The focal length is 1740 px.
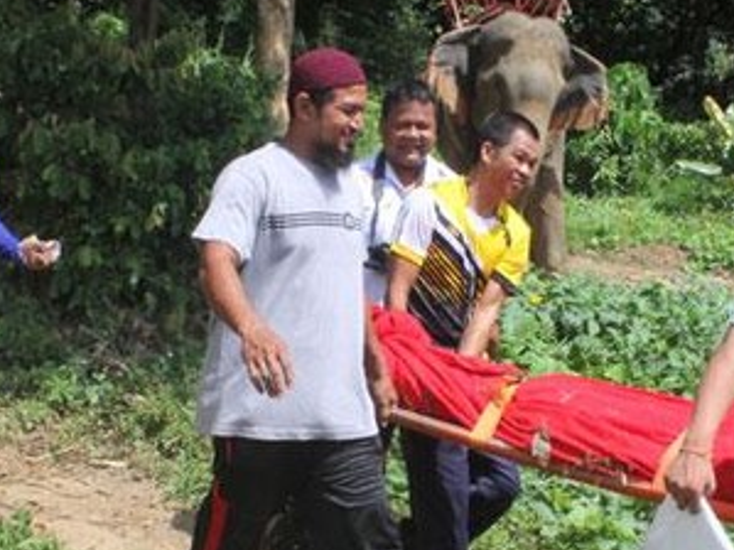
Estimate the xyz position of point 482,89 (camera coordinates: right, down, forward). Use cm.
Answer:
(67, -108, 1015)

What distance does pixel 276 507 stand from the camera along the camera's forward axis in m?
4.79

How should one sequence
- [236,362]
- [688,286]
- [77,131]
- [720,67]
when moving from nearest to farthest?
[236,362] < [77,131] < [688,286] < [720,67]

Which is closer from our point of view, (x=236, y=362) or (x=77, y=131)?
(x=236, y=362)

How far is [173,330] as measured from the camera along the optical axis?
27.4 ft

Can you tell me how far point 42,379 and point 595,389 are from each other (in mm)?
3479

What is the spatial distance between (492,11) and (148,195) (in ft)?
11.5

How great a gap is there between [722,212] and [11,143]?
787 centimetres

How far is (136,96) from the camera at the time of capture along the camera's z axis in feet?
28.1

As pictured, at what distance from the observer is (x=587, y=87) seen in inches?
414

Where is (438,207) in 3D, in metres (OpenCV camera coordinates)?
(0.22, -0.21, 5.31)

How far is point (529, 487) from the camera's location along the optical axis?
6.91m

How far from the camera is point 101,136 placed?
8.19m

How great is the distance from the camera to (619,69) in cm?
1806

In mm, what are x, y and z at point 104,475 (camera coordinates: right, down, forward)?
(-1075, 821, 7210)

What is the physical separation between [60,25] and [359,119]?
421 cm

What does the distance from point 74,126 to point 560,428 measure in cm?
397

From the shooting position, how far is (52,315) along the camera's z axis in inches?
332

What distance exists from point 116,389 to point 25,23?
2060mm

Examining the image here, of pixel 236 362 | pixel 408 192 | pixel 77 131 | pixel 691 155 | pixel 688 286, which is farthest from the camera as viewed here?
pixel 691 155

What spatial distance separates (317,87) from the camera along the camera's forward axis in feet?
15.1

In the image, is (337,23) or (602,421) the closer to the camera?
(602,421)

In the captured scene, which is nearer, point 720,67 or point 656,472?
point 656,472
